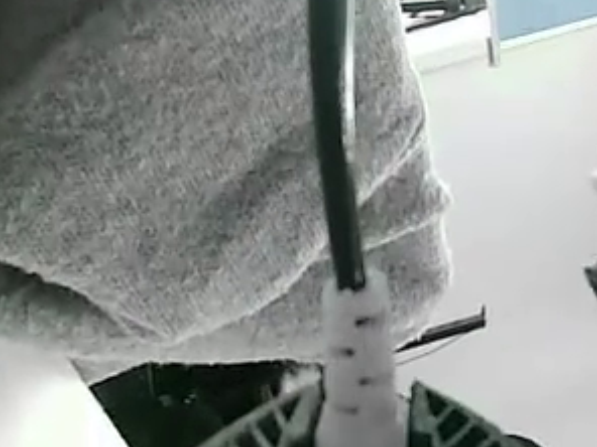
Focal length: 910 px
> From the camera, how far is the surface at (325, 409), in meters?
Roughly 0.118 m.
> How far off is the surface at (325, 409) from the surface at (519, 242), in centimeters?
Around 295.3 cm.
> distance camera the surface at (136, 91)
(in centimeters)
Roughly 37.8 cm from the viewpoint.
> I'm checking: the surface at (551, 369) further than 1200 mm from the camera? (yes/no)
Yes
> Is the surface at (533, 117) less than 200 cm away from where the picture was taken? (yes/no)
No
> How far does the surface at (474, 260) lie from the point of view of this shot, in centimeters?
Somewhere near 300.6 cm.
